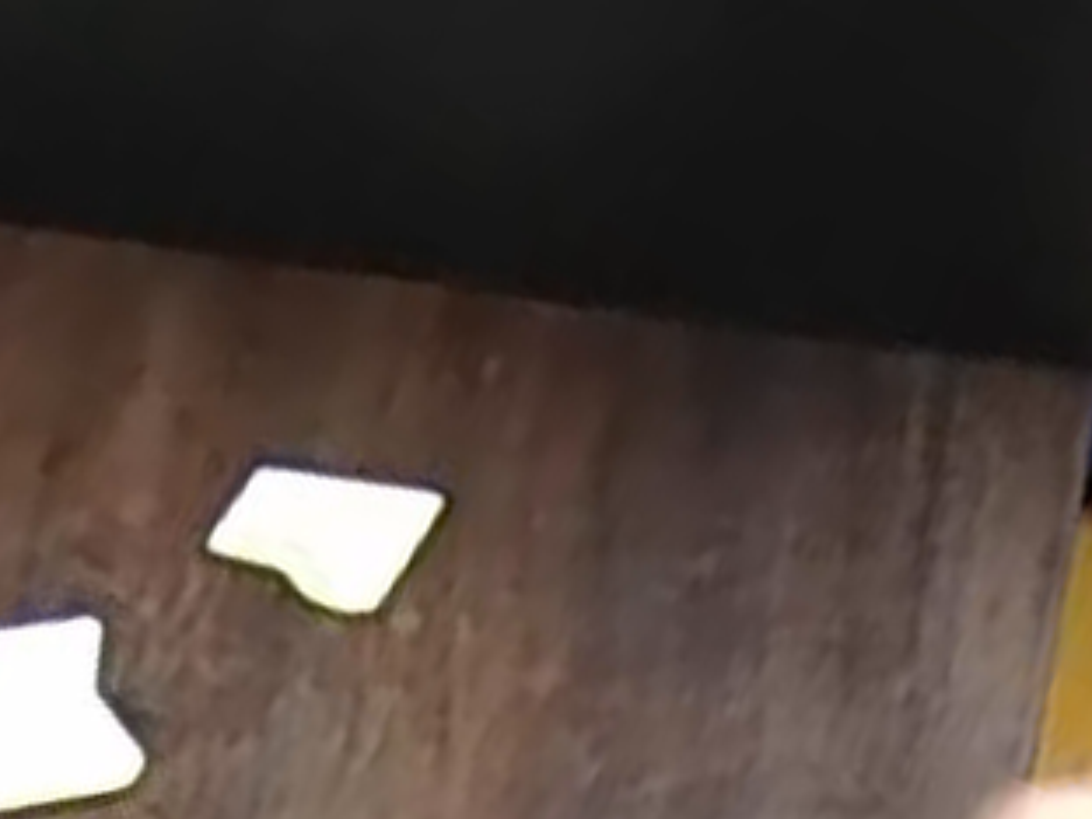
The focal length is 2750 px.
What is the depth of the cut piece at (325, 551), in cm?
40.9
